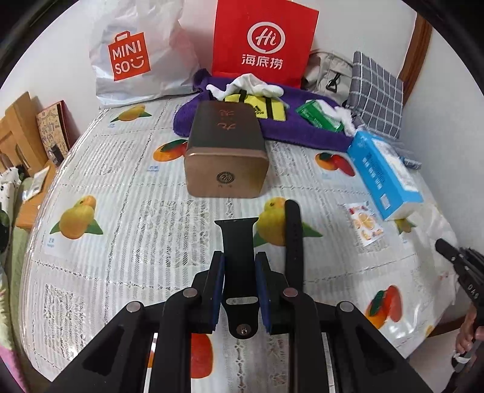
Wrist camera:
1. Can you tell how far the brown box is from the camera? [meters] Tell me briefly.
Around 0.163 metres.
2. Could a parallel gripper set to 0.03 metres close around the brown box?
nope
3. Give me the range from the camera to the fruit-print tablecloth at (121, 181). [meters] Tell me briefly.
Depth: 0.204 metres.
